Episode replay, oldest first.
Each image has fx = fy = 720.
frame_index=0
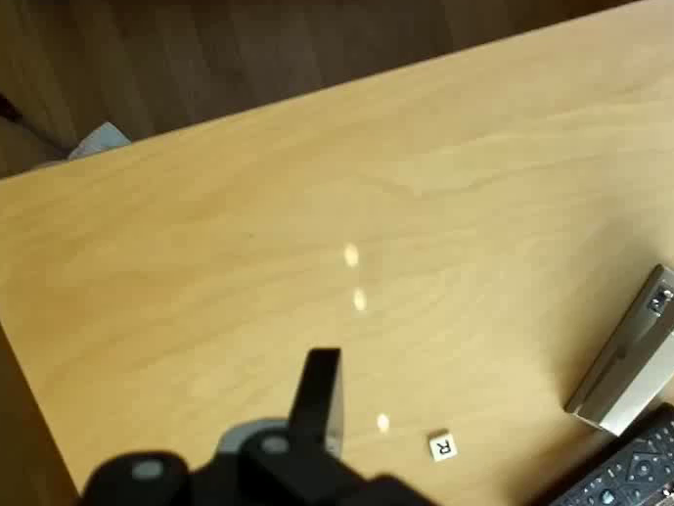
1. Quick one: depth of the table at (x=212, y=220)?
The camera is 508 millimeters from the table at (x=212, y=220).
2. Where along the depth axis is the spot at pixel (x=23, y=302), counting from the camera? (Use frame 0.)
504 millimeters, roughly.
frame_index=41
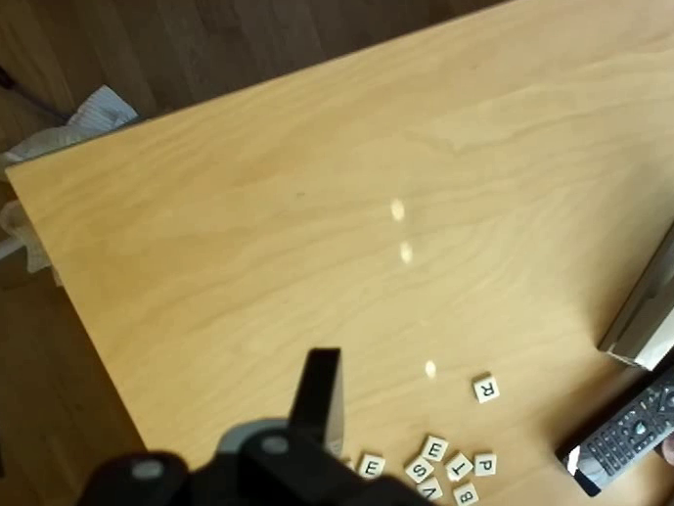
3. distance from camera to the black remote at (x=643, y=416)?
Looks like 585 millimeters.
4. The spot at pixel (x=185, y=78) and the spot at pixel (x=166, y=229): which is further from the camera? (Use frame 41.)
The spot at pixel (x=185, y=78) is deeper.
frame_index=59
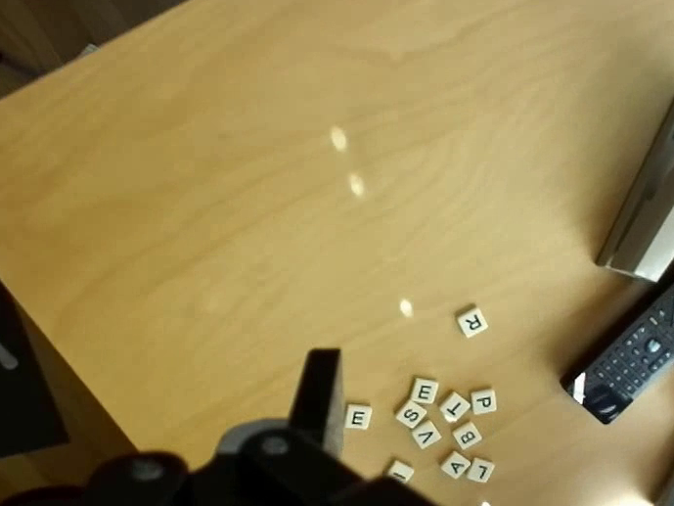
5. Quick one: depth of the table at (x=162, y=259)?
Its depth is about 504 millimeters.
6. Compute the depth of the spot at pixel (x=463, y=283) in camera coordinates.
I'd estimate 528 millimeters.
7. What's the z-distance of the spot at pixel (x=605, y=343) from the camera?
Roughly 538 millimeters from the viewpoint.
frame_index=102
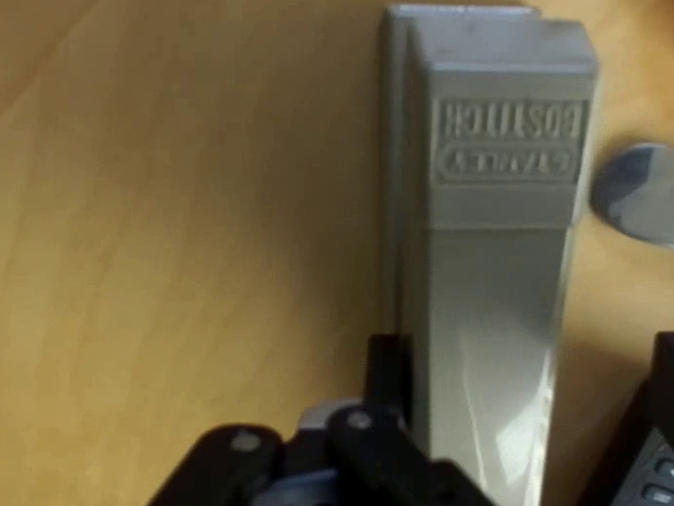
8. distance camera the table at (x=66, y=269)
Close to 189 millimeters.
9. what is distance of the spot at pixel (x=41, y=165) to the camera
About 184 millimeters.
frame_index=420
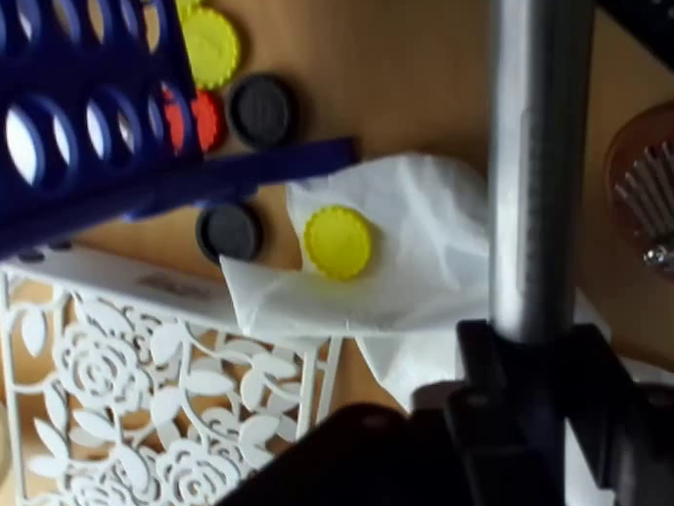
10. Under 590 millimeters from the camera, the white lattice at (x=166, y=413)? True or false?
True
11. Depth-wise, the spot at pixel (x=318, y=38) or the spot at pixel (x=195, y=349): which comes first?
Pretty sure it's the spot at pixel (x=318, y=38).
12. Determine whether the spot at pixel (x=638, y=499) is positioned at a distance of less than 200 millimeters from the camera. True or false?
True
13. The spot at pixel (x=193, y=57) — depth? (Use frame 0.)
About 1224 millimeters from the camera.
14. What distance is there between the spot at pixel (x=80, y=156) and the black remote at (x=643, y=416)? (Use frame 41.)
roughly 483 millimeters
